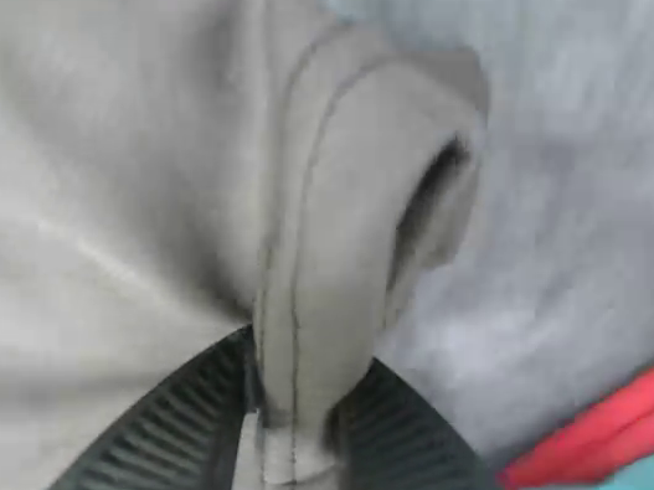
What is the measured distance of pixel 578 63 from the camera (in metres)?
0.093

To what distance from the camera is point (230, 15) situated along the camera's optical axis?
0.091 meters

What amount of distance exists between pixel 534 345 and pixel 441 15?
76 mm

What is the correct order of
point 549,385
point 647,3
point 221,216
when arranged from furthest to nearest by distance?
point 549,385, point 221,216, point 647,3

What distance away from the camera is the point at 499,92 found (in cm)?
9.6

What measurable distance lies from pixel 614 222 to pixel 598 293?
0.017 m

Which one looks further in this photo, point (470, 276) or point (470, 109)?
point (470, 276)

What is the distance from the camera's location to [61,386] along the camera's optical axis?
0.462ft

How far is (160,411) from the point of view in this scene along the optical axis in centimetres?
9.8

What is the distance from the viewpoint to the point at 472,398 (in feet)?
0.455

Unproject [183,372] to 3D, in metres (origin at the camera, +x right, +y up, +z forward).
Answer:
(-0.028, -0.025, 0.109)

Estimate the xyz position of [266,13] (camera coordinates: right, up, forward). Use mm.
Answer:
(-10, 37, 90)

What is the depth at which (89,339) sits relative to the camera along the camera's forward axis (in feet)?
0.437

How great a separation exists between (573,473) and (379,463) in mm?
66

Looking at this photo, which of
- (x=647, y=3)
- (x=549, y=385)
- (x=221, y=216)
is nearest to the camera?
(x=647, y=3)

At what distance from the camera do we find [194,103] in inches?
3.97

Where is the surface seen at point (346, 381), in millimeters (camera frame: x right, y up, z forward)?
(4, -28, 114)

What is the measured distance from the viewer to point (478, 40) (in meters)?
0.092

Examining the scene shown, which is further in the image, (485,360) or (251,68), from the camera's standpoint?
(485,360)

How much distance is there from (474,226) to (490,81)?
0.095 feet

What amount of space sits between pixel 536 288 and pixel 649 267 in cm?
2.2

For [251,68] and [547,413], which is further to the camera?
[547,413]

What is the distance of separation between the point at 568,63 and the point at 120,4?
74 millimetres
